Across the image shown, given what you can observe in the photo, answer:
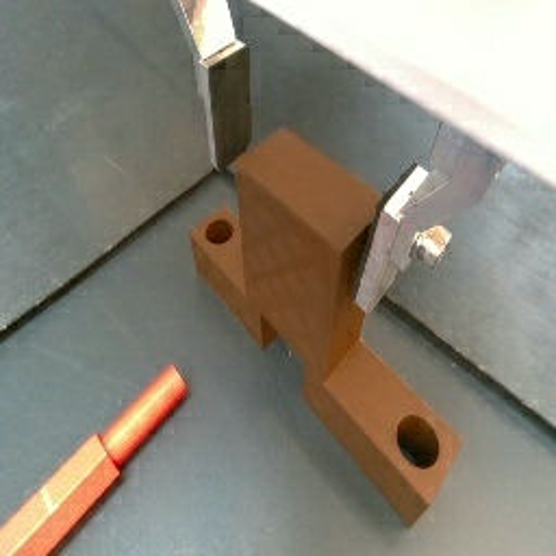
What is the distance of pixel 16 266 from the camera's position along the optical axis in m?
0.224

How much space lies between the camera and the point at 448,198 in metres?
0.098

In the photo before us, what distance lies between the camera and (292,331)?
174 mm

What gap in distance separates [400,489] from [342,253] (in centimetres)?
9.4

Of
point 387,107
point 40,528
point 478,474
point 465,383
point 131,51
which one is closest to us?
point 40,528

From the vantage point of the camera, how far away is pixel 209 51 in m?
0.149

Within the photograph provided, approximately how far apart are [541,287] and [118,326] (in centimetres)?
25.7

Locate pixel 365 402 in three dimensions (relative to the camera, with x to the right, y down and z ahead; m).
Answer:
(0.046, 0.045, 0.166)

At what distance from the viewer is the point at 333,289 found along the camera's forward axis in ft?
0.435

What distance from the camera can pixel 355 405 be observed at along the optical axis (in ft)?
0.544

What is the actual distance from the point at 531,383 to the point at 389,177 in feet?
0.403

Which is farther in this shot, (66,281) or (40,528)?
(66,281)

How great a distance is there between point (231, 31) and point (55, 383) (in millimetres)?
183

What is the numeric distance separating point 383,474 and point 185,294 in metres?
0.153

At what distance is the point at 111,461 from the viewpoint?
0.549 feet

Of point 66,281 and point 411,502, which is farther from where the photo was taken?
point 66,281

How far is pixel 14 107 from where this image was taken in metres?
0.226

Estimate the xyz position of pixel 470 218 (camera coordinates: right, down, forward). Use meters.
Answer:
(0.122, -0.029, 0.207)

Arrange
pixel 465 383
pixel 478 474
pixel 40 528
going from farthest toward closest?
pixel 465 383, pixel 478 474, pixel 40 528

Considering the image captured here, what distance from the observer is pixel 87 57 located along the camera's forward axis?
25.0cm

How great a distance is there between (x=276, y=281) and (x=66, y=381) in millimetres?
144

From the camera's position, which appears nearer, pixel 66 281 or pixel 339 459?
pixel 339 459

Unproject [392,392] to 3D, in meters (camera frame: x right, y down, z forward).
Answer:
(0.060, 0.042, 0.169)
